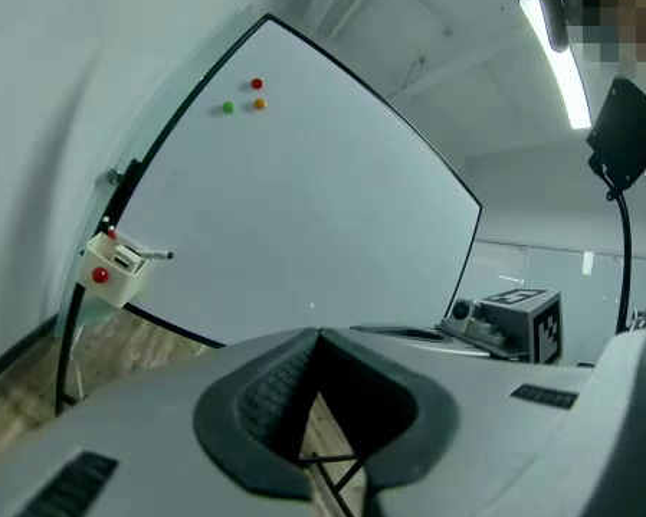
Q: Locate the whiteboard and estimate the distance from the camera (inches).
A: <285, 212>, 20.9 inches
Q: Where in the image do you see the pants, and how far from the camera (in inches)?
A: Not in this picture
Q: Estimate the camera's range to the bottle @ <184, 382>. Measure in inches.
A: Not found
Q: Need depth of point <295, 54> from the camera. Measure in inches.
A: Approximately 17.7 inches
